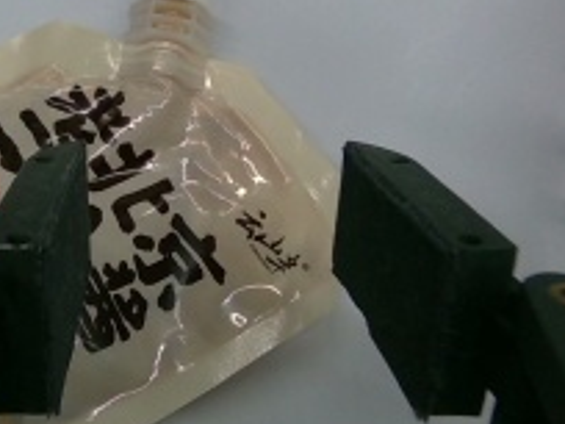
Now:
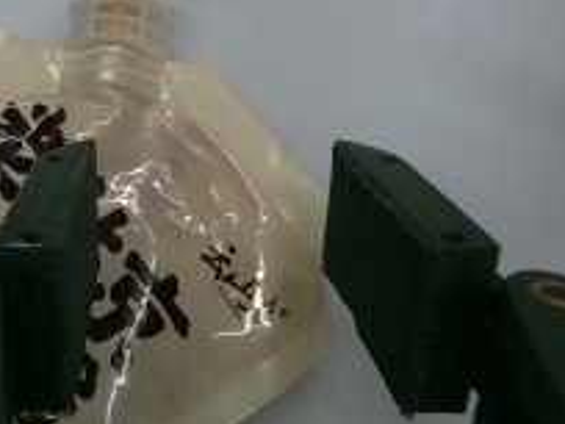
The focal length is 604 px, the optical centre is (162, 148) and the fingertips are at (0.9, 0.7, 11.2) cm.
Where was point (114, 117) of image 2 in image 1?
[166, 102]
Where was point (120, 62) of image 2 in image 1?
[171, 56]
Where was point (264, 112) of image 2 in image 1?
[290, 107]
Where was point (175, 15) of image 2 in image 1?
[216, 22]
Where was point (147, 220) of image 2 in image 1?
[189, 189]
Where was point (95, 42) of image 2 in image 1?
[151, 38]
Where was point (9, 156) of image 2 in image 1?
[75, 129]
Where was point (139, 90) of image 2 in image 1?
[186, 81]
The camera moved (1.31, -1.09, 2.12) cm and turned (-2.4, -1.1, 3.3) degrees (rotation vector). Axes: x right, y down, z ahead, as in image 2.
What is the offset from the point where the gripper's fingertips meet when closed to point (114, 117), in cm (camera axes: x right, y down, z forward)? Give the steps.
Same point in image 1: (166, 102)
Lens distortion: small
Corrected for the turn = (166, 102) rotated by (2.4, 1.1, -3.3) degrees = (174, 76)
Shift in x = 174 − 114 = 60 px
Pixels from centre = 174 − 162 = 12 px
Depth = (focal length × move right − pixels from centre × move ahead) / shift = (604 × 1.31 − 12 × 2.12) / 60 = (791.24 − 25.44) / 60 = 765.8 / 60 = 12.8 cm
Right of the camera = (x − centre x) × depth / focal length = (114 − 162) × 12.8 / 604 = -1.0 cm
Down from the camera = (y − centre y) × depth / focal length = (117 − 148) × 12.8 / 604 = -0.7 cm
Offset = (right, down, depth) − fingertips = (-1.0, -0.7, 12.8) − (0.9, 0.7, 11.2) = (-1.9, -1.4, 1.6) cm
Would closing now pinch that exact spot? no
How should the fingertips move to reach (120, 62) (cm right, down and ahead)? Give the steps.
Same point in image 1: (171, 56)
Lens distortion: small
Corrected for the turn = (171, 56) rotated by (2.4, 1.1, -3.3) degrees = (177, 29)
Shift in x = 177 − 120 = 57 px
Pixels from centre = 177 − 162 = 15 px
Depth = (focal length × move right − pixels from centre × move ahead) / shift = (604 × 1.31 − 15 × 2.12) / 57 = (791.24 − 31.8) / 57 = 759.44 / 57 = 13.3 cm
Right of the camera = (x − centre x) × depth / focal length = (120 − 162) × 13.3 / 604 = -0.9 cm
Down from the camera = (y − centre y) × depth / focal length = (62 − 148) × 13.3 / 604 = -1.9 cm
Offset = (right, down, depth) − fingertips = (-0.9, -1.9, 13.3) − (0.9, 0.7, 11.2) = (-1.8, -2.6, 2.1) cm
Would closing now pinch that exact spot? no
